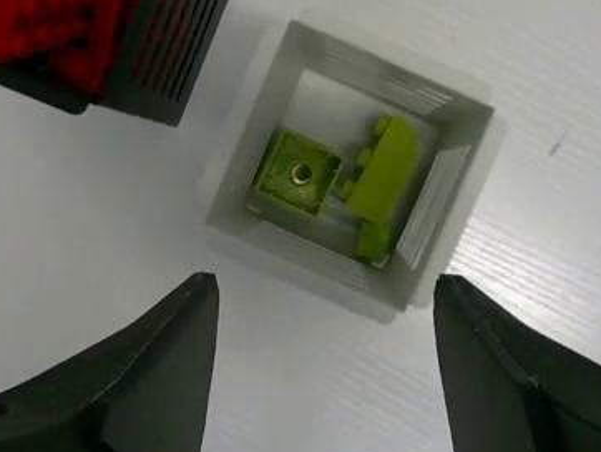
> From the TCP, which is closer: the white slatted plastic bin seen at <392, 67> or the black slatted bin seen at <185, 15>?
the white slatted plastic bin
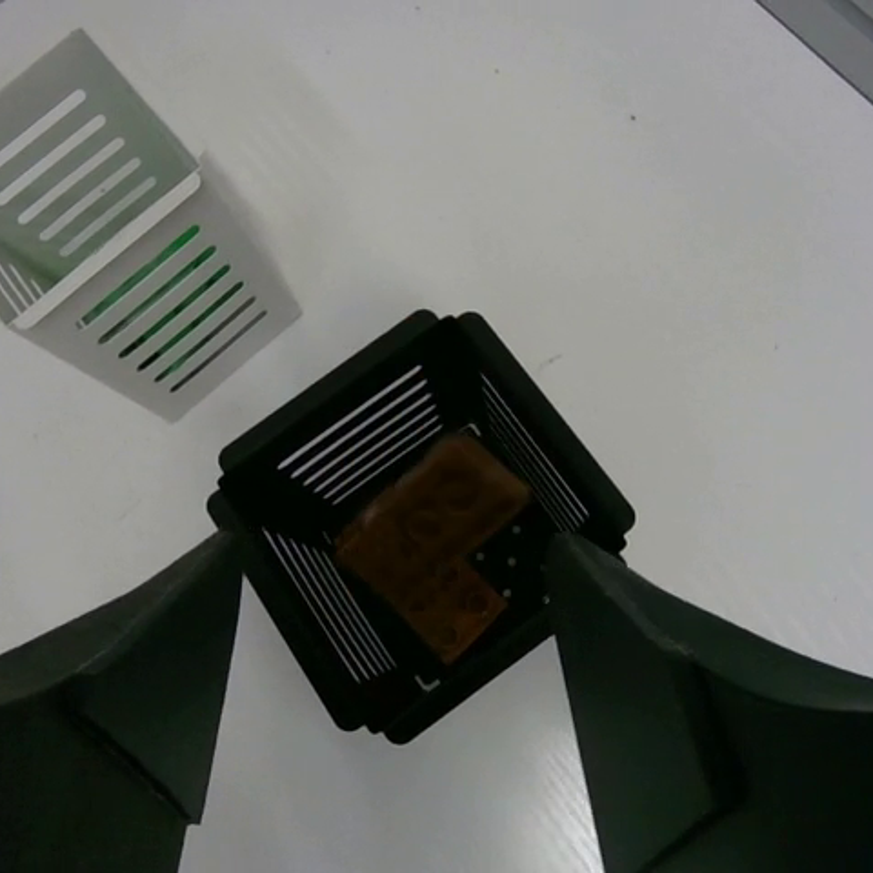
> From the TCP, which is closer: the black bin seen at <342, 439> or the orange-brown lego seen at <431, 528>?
the black bin
